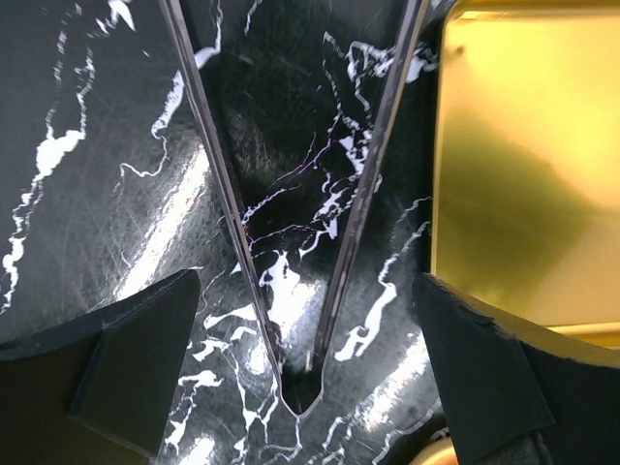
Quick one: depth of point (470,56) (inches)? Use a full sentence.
The estimated depth of point (470,56) from the camera is 7.0 inches.
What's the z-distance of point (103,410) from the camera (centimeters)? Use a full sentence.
Along the camera's viewing axis, point (103,410) is 8.3 centimeters out.
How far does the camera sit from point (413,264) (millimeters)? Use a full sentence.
The distance between the lens and point (413,264) is 201 millimeters.
